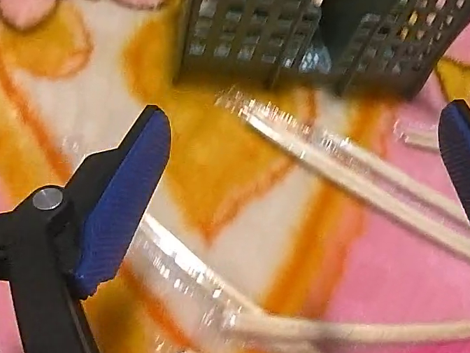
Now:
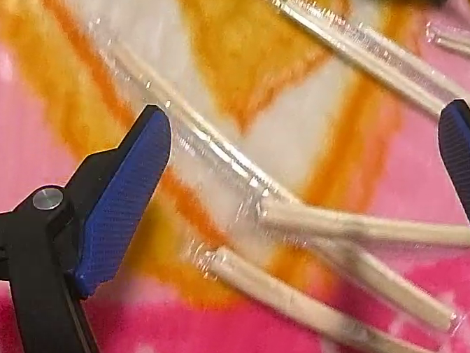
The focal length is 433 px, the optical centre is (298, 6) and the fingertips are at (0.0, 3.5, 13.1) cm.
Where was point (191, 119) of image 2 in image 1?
[157, 235]
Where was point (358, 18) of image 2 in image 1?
[323, 124]
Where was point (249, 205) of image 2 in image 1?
[211, 315]
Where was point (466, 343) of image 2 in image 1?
out of view
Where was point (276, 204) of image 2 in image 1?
[237, 313]
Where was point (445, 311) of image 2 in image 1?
out of view
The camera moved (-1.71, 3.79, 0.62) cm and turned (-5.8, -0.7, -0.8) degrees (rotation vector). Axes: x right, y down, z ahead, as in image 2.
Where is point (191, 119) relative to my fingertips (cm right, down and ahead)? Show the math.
Same point in image 1: (157, 235)
Lens distortion: too large to triangulate
Depth ≈ 17.5 cm
Right of the camera ≈ -4.5 cm
Down from the camera ≈ 4.8 cm
From the fingertips = (right, down, depth) − fingertips = (-4.5, 4.8, 17.5) − (0.0, 3.5, 13.1) = (-4.5, 1.3, 4.4) cm
Between the fingers? no
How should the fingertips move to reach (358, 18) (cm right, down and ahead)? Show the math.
Same point in image 1: (323, 124)
Lens distortion: small
Without the rotation = (323, 124) rotated by (5.8, 0.7, 0.8) degrees = (326, 78)
Parallax in y = 78 − 18 = 60 px
Pixels from centre = 78 − 6 = 72 px
Depth = (focal length × move down − pixels from centre × move ahead) ÷ parallax = (433 × 3.79 − 72 × 0.62) ÷ 60 = (1641.07 − 44.64) ÷ 60 = 1596.43 ÷ 60 = 26.6 cm
Right of the camera = (x − centre x) × depth ÷ focal length = (358 − 298) × 26.6 ÷ 433 = 3.7 cm
Down from the camera = (y − centre y) × depth ÷ focal length = (18 − 6) × 26.6 ÷ 433 = 0.7 cm
From the fingertips = (right, down, depth) − fingertips = (3.7, 0.7, 26.6) − (0.0, 3.5, 13.1) = (3.7, -2.8, 13.5) cm
Between the fingers? no
